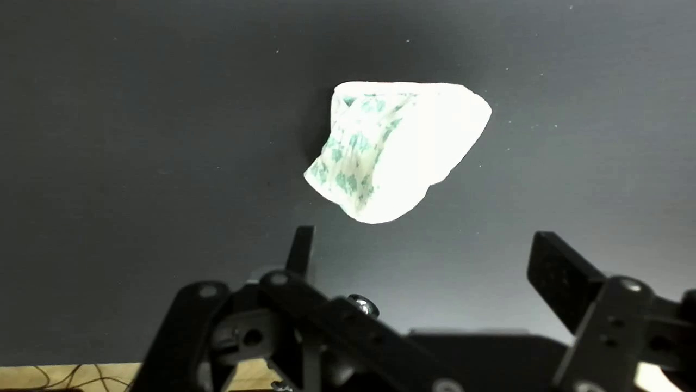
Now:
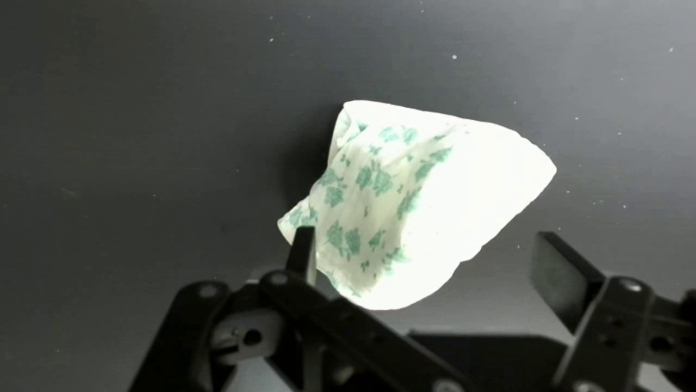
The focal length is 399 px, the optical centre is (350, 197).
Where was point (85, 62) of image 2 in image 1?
[157, 86]
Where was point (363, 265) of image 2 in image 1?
[360, 197]
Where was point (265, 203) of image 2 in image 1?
[293, 161]
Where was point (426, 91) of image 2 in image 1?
[392, 68]
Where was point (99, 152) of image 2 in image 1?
[177, 143]
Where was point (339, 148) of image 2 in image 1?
[336, 121]
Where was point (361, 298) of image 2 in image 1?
[361, 217]
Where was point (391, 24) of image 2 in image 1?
[359, 26]
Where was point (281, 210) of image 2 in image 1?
[305, 166]
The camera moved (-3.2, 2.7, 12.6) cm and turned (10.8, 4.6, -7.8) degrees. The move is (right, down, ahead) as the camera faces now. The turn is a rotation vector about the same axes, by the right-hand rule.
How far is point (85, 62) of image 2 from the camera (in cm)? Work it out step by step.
Same point in image 1: (157, 86)
Lens distortion: small
Corrected for the turn = (157, 86) rotated by (-10.8, -4.6, 7.8) degrees = (137, 134)
Disparity in y = 134 − 62 = 72 px
Pixels from centre = 134 − 197 = -63 px
Depth = (focal length × move down − pixels from centre × move ahead) ÷ disparity = (399 × 2.7 − (-63) × 12.6) ÷ 72 = (1077.3 − (-793.8)) ÷ 72 = 1871.1 ÷ 72 = 26.0 cm
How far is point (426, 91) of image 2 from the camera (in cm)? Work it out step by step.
Same point in image 1: (392, 68)
Lens distortion: small
Corrected for the turn = (392, 68) rotated by (-10.8, -4.6, 7.8) degrees = (370, 152)
Disparity in y = 152 − 91 = 61 px
Pixels from centre = 152 − 197 = -45 px
Depth = (focal length × move down − pixels from centre × move ahead) ÷ disparity = (399 × 2.7 − (-45) × 12.6) ÷ 61 = (1077.3 − (-567)) ÷ 61 = 1644.3 ÷ 61 = 27.0 cm
